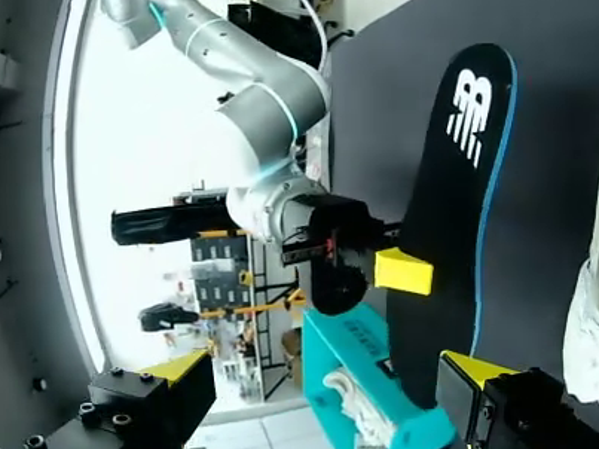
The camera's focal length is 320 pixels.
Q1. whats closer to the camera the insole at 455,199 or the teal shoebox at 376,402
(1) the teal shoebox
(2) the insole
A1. (2)

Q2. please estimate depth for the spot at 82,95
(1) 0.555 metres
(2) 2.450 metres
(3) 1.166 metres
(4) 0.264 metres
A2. (2)

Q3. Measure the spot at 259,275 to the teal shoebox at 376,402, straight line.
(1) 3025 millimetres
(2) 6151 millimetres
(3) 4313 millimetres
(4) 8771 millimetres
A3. (1)

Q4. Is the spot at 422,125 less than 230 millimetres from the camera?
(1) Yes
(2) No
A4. (2)

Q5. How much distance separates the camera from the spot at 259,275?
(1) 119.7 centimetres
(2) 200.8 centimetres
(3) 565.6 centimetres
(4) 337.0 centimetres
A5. (4)

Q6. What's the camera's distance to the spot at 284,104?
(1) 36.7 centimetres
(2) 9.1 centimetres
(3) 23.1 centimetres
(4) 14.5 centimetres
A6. (1)

